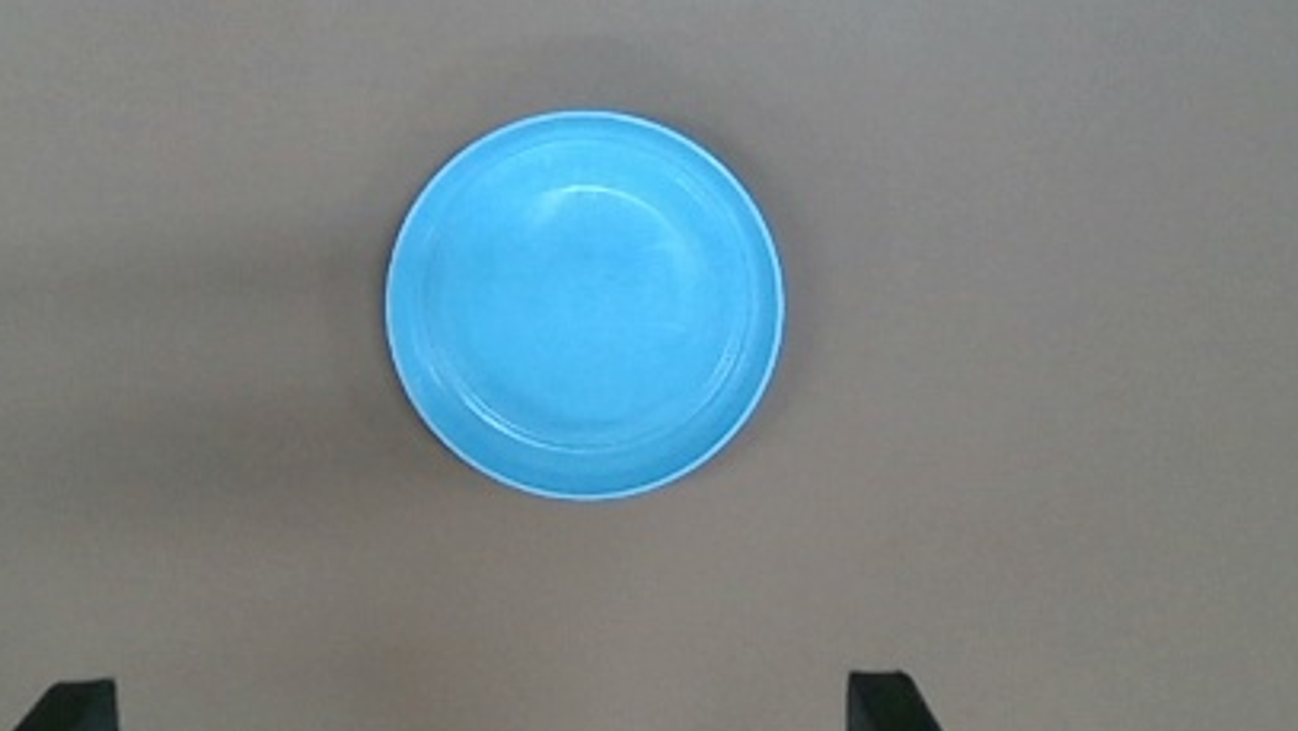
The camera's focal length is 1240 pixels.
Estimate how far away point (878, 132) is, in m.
0.615
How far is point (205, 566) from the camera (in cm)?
67.0
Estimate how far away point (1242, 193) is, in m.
0.614
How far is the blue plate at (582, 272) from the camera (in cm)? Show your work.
Real size ≈ 19.6 cm
Opposite edges: (387, 306), (782, 306)
Size in pixels = 782 - 387 = 395 px
Depth = focal length × real size / size in pixels = 1240 × 19.6 / 395 = 61.5 cm
